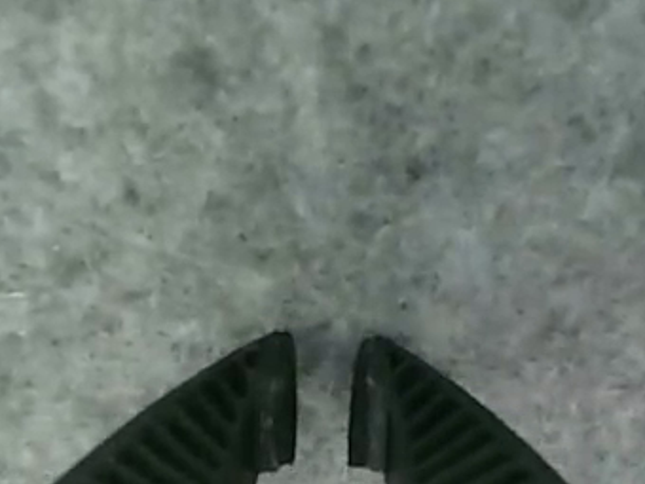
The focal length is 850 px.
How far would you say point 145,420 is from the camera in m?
0.104

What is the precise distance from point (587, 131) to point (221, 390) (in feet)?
0.187

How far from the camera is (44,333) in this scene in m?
0.123

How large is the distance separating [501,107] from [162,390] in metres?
0.062

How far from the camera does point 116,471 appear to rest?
0.097m

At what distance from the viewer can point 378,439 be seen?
0.355 feet

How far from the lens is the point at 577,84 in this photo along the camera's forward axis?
0.345ft

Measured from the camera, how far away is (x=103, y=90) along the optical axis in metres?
0.110

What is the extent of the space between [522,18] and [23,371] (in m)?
0.084

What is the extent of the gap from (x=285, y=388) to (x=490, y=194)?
0.120 feet

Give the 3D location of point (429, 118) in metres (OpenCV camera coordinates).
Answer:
(0.014, -0.016, 0.108)

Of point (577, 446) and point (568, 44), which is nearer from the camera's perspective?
point (568, 44)

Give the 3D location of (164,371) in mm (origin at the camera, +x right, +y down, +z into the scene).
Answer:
(-23, 18, 124)

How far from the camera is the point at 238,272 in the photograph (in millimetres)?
118

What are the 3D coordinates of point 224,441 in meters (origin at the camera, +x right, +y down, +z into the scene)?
(-0.012, 0.024, 0.103)

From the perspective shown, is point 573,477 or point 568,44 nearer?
point 568,44

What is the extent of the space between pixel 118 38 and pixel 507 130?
0.050m

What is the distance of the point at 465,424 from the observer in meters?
0.104

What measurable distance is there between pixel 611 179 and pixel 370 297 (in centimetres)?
3.6

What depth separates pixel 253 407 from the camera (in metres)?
0.108
